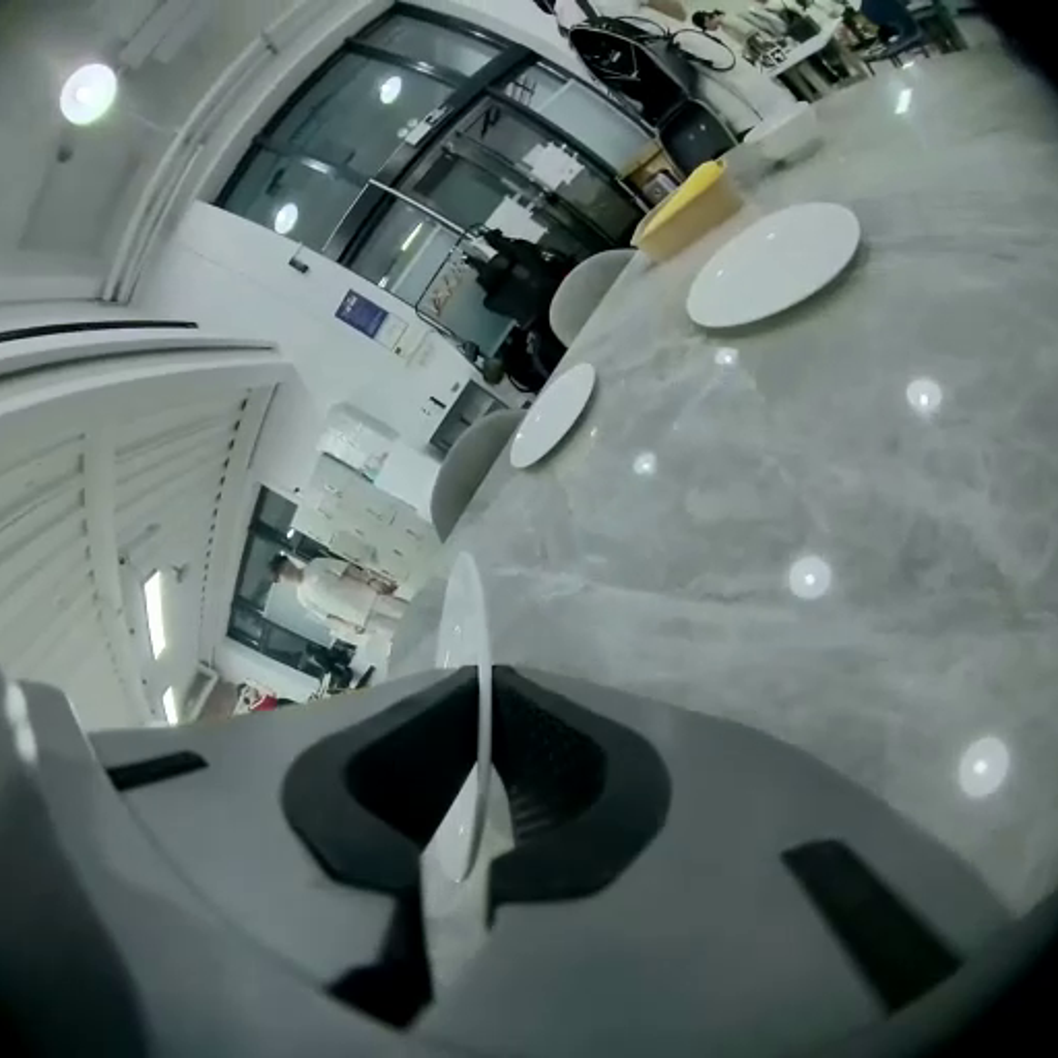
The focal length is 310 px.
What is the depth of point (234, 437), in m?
2.77
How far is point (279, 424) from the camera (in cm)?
286.5
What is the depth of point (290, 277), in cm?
224.0
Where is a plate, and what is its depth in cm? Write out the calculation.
Pixel: (563, 401)
Opposite edges: (517, 466), (588, 366)
Span in the image = √((588 - 517)² + (466 - 366)²) = 123 px
Physical span ≈ 15.4 cm
Distance = focal length × physical span / span in the image = 310 × 15.4 / 123 = 38.8 cm
